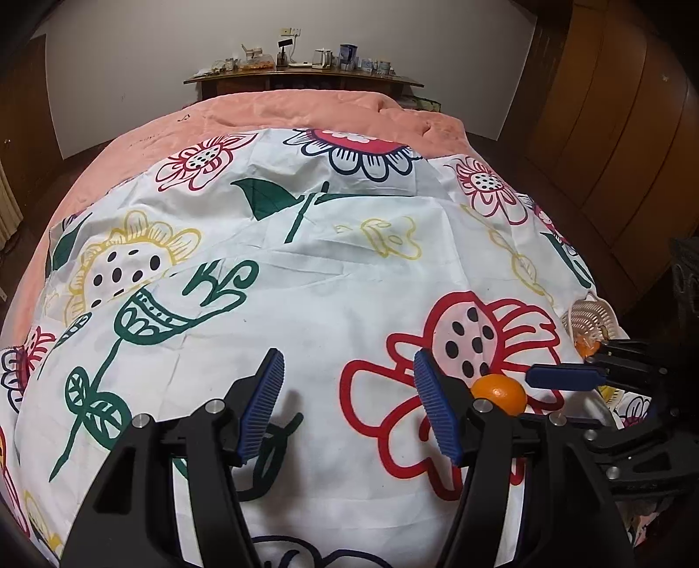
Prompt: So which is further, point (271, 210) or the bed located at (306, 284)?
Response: point (271, 210)

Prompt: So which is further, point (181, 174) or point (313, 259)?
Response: point (181, 174)

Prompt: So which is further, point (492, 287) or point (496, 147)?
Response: point (496, 147)

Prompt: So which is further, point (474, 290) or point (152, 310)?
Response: point (474, 290)

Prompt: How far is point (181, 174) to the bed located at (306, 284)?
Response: around 37.1 cm

